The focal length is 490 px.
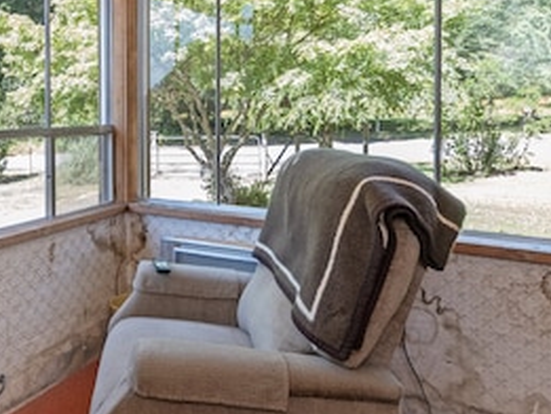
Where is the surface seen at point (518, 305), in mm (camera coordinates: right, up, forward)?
(810, -317, 2278)

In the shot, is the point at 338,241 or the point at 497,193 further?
the point at 497,193

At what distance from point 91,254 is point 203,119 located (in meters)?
0.96

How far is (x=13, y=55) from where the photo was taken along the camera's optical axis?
2.00 meters

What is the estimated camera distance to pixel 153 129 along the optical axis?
2.79 meters

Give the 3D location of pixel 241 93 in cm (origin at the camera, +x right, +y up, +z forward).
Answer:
(-20, 61, 263)

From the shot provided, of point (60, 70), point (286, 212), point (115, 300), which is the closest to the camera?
point (286, 212)

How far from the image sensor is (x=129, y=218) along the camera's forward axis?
279cm

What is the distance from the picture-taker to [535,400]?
7.62 feet

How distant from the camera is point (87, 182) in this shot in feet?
8.58

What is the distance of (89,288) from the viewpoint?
2544mm

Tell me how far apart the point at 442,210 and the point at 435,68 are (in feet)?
2.87

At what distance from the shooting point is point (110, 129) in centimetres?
268

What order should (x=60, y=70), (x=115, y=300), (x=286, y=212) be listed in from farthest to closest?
(x=115, y=300), (x=60, y=70), (x=286, y=212)

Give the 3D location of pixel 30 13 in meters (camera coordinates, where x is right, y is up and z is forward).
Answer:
(-1.18, 0.94, 2.06)

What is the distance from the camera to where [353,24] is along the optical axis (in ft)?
7.85

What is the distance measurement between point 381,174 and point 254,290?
72cm

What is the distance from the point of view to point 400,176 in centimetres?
156

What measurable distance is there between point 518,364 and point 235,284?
105 cm

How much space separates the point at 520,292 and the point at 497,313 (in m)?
0.12

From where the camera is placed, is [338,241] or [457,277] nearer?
[338,241]

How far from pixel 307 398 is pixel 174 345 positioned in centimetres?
37

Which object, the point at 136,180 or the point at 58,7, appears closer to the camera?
the point at 58,7
